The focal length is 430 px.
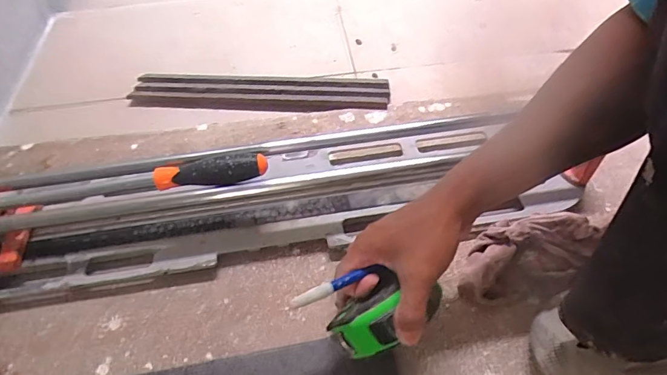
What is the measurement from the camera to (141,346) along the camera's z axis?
16.90 inches

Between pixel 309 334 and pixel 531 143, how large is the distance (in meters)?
0.266

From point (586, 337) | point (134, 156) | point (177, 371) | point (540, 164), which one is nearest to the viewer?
point (586, 337)

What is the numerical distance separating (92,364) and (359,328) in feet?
0.880

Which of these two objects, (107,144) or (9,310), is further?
(107,144)

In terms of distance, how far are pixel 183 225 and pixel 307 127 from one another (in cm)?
22.1

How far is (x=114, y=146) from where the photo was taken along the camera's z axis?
0.599m

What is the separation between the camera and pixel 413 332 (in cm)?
33.2

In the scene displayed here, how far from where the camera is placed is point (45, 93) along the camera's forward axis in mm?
897

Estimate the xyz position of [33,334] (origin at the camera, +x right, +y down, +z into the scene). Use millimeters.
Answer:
(-305, 150, 440)

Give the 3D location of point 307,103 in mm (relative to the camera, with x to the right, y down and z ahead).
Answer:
(-38, -123, 632)

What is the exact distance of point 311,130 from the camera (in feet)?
1.981

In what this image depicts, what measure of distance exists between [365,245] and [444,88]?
1.231 ft

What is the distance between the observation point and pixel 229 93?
25.47 inches

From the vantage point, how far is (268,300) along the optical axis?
1.478 ft

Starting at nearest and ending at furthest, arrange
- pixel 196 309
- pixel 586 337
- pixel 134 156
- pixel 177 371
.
pixel 586 337 → pixel 177 371 → pixel 196 309 → pixel 134 156

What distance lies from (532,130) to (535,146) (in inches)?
0.49

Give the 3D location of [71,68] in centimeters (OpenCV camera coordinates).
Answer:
(-51.9, -23.6, 85.6)

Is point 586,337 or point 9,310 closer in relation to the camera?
point 586,337

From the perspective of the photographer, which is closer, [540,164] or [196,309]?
[540,164]

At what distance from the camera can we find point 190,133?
60.6 centimetres

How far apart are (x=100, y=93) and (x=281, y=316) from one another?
2.408 feet

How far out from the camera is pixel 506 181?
346mm
